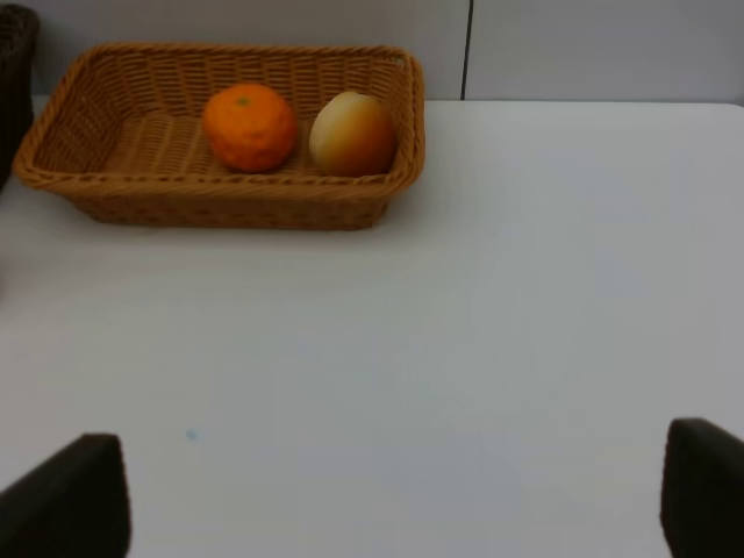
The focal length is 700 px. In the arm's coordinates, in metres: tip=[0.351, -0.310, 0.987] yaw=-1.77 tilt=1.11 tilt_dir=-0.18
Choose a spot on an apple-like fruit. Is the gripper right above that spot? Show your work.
Apple-like fruit: at (352, 134)
Going straight down, the gripper lands: below the picture
Error right in the picture ≈ -0.023 m
Error up in the picture ≈ 0.374 m
Picture right, in the arm's axes = (cos(yaw), sin(yaw)) = (cos(-1.77), sin(-1.77)) = (-0.198, -0.980)
Picture up, in the arm's axes = (-sin(yaw), cos(yaw)) = (0.980, -0.198)
Move = error right × picture right + error up × picture up = -0.023 × (-0.198, -0.980) + 0.374 × (0.980, -0.198) = (0.371, -0.052) m
Target = tip + move = (0.351, -0.310) + (0.371, -0.052) = (0.722, -0.362) m
Distance to move = √(0.371² + (-0.052)²) = 0.375 m
Lined up (within 0.02 m)? 0.375 ≥ 0.02, so no
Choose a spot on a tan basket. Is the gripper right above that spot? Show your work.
Tan basket: at (220, 208)
Going straight down, the gripper lands: below the picture
Error right in the picture ≈ -0.126 m
Error up in the picture ≈ 0.335 m
Picture right, in the arm's axes = (cos(yaw), sin(yaw)) = (cos(-1.77), sin(-1.77)) = (-0.198, -0.980)
Picture up, in the arm's axes = (-sin(yaw), cos(yaw)) = (0.980, -0.198)
Move = error right × picture right + error up × picture up = -0.126 × (-0.198, -0.980) + 0.335 × (0.980, -0.198) = (0.353, 0.057) m
Target = tip + move = (0.351, -0.310) + (0.353, 0.057) = (0.704, -0.253) m
Distance to move = √(0.353² + 0.057²) = 0.358 m
Lined up (within 0.02 m)? 0.358 ≥ 0.02, so no
